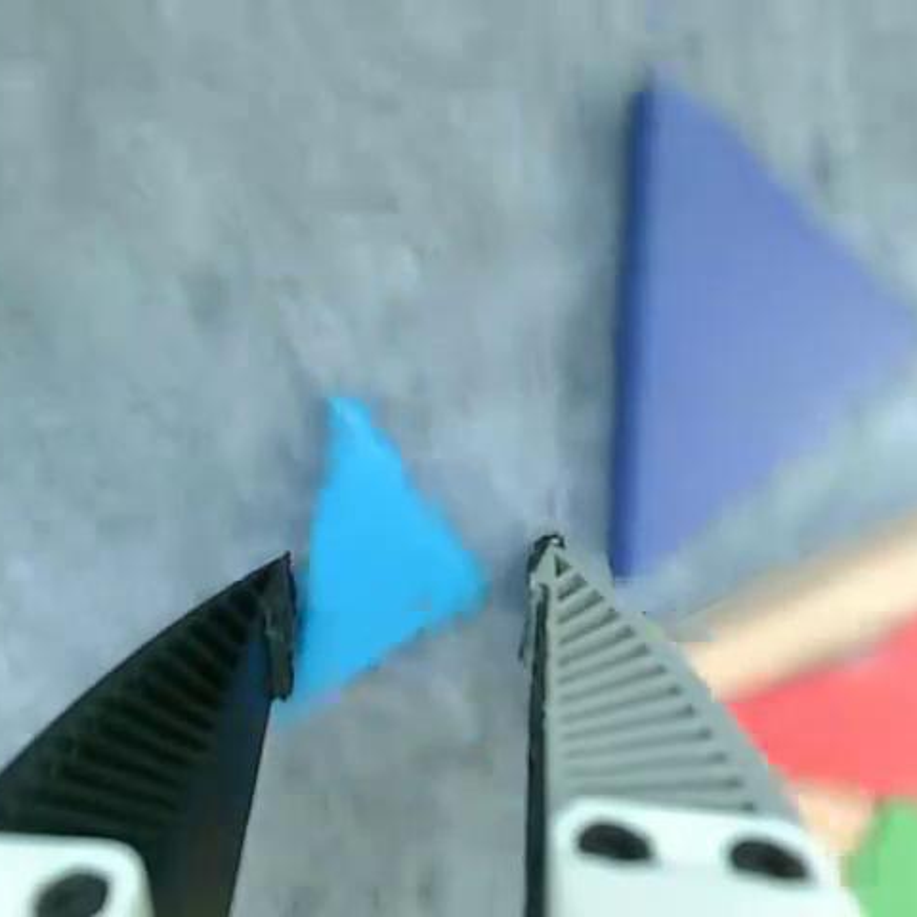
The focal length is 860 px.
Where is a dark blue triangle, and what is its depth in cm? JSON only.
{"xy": [742, 344], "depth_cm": 11.3}
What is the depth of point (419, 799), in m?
0.142
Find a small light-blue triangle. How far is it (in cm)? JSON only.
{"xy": [371, 556], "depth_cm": 12.5}
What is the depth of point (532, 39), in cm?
10.5
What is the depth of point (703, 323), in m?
0.112
